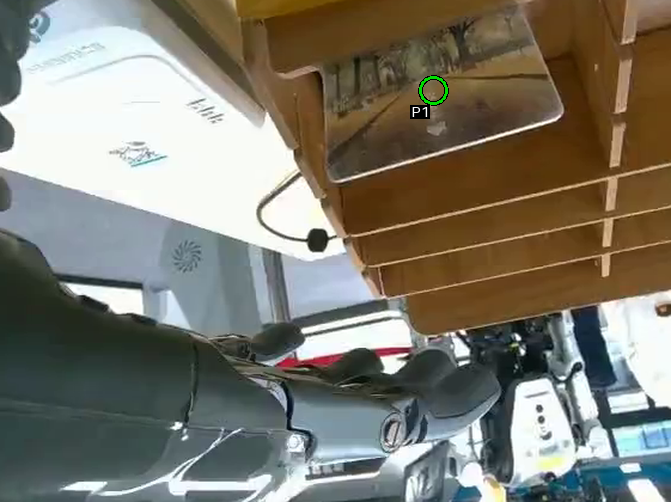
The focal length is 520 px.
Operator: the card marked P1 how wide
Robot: 6 centimeters
